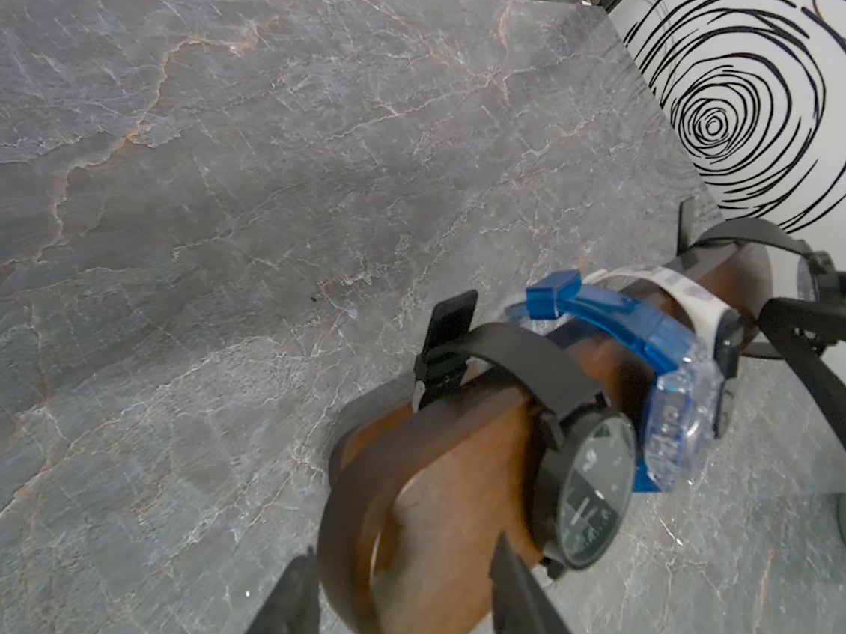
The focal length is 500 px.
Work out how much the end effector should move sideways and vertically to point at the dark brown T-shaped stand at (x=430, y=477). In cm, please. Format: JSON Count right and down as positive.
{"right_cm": 0.6, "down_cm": -0.1}
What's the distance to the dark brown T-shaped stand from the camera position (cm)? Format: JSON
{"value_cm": 11.4}
